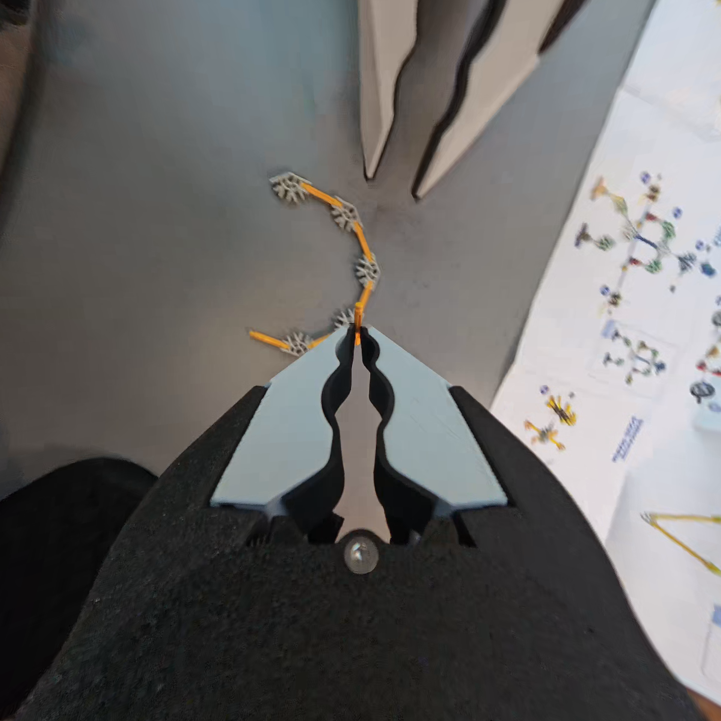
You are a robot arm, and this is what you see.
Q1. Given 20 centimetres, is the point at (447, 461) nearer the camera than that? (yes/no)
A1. Yes

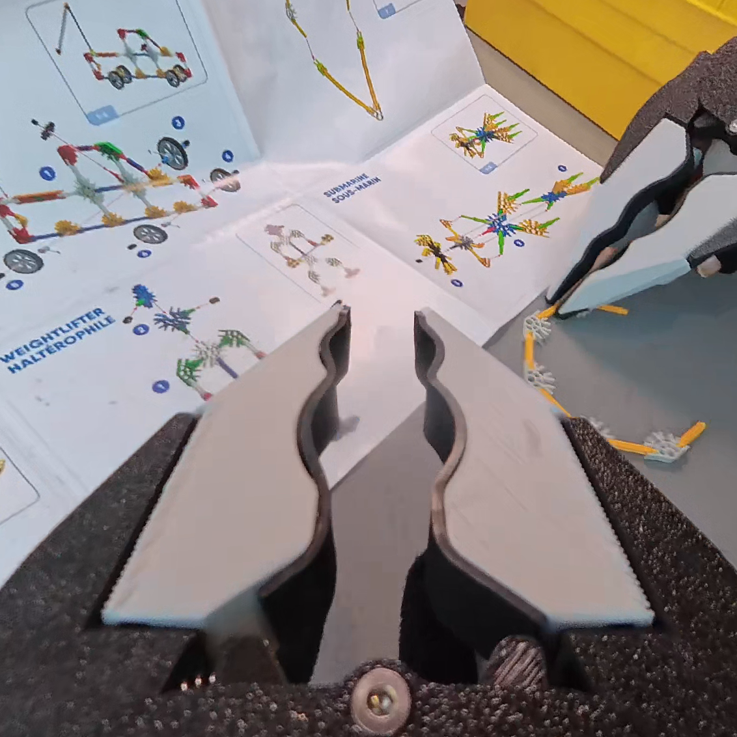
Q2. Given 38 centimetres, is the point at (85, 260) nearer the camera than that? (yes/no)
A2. Yes

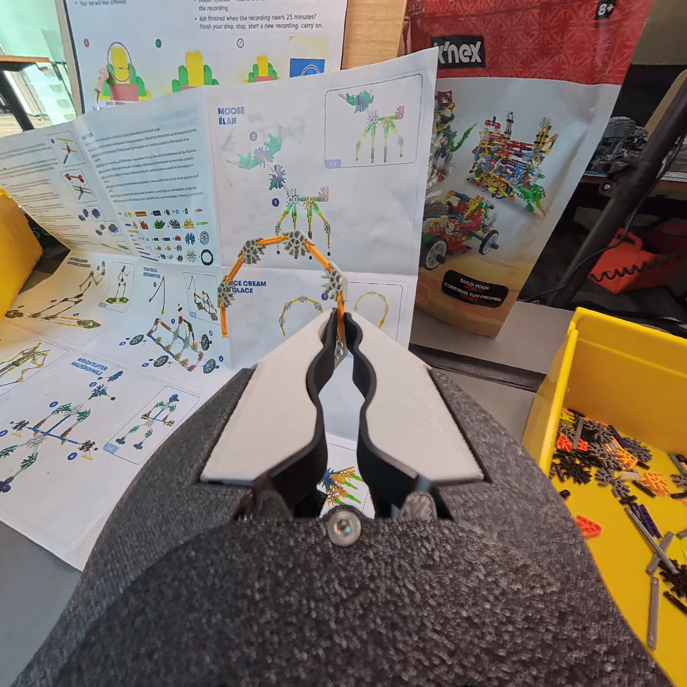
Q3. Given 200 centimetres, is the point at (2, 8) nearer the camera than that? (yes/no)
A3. No

